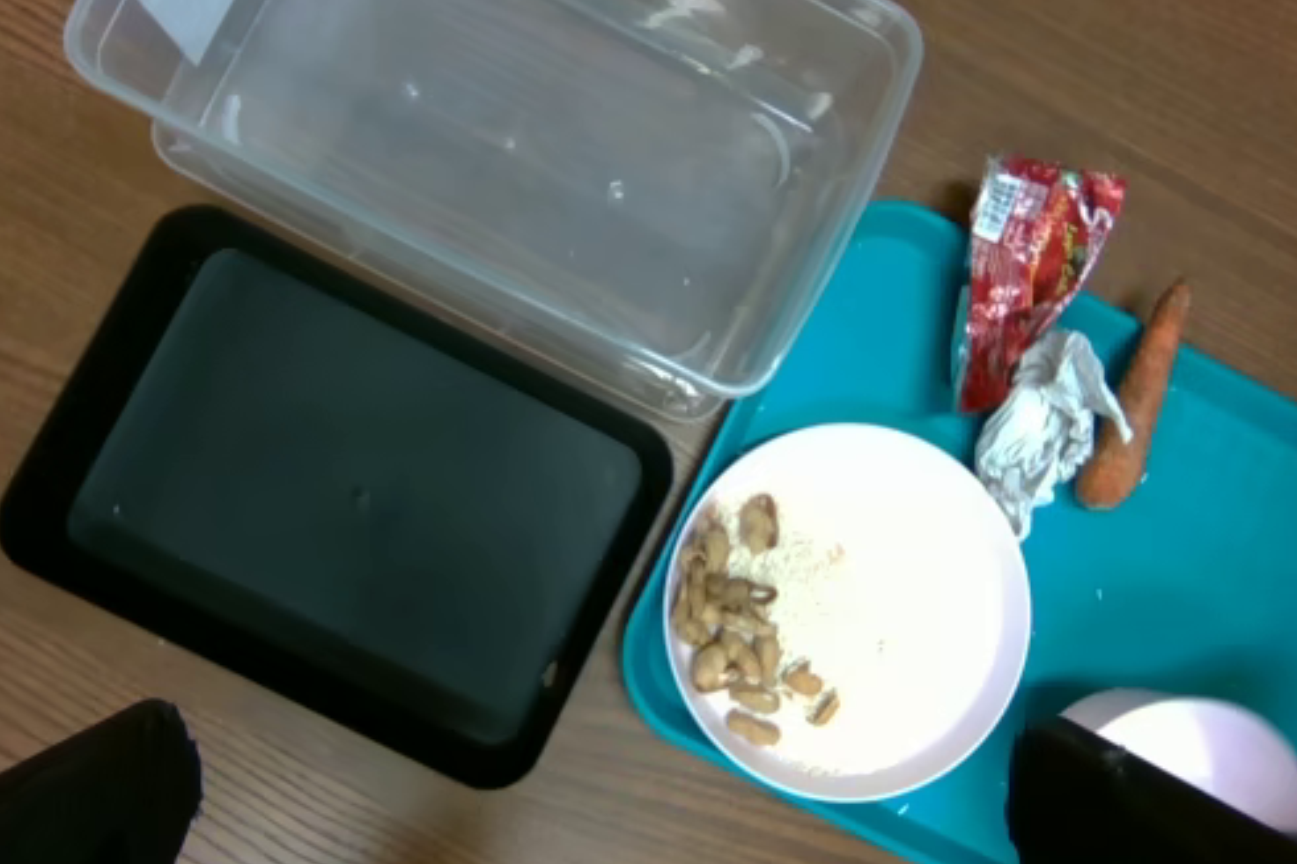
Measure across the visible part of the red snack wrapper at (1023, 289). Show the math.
Real size ≈ 12.4 cm
Edge pixels: (988, 407), (1060, 167)
Size in the image = √((1060 - 988)² + (407 - 167)²) = 251 px
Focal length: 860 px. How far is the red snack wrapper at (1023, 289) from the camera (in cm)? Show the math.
Depth = focal length × real size / size in the image = 860 × 12.4 / 251 = 42.5 cm
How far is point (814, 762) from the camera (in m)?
0.43
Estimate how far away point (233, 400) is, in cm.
42.8
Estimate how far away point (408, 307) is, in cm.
43.3
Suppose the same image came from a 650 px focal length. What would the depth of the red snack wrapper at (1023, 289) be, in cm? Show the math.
Depth = focal length × real size / size in the image = 650 × 12.4 / 251 = 32.1 cm
